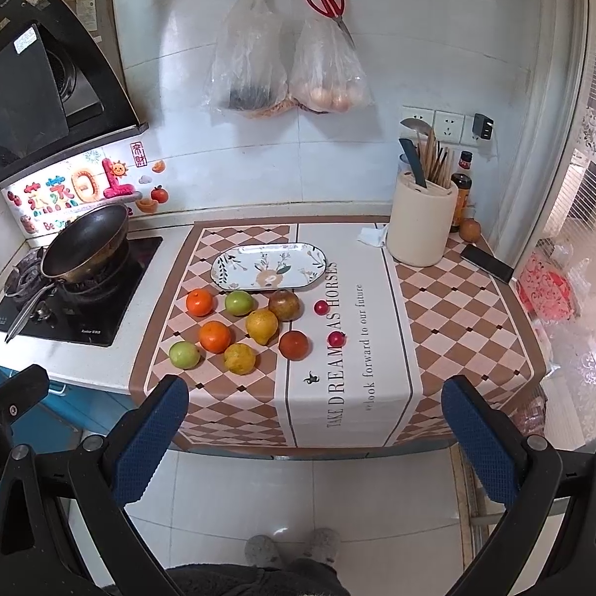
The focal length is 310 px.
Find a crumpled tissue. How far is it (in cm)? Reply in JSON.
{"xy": [372, 237], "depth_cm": 80.1}
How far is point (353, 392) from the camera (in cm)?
51.4
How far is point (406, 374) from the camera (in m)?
0.533
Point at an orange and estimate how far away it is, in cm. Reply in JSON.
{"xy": [215, 336], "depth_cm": 55.4}
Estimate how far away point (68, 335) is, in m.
0.594
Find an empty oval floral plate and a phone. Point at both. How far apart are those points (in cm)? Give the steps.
Empty oval floral plate: pixel (268, 267), depth: about 73.3 cm
Phone: pixel (487, 263), depth: about 72.4 cm
Difference across the image: about 57.8 cm
Depth difference = 73.3 - 72.4 = 0.9 cm
Distance = sqrt(difference across the image^2 + depth difference^2) = sqrt(57.8^2 + 0.9^2) = 57.8 cm
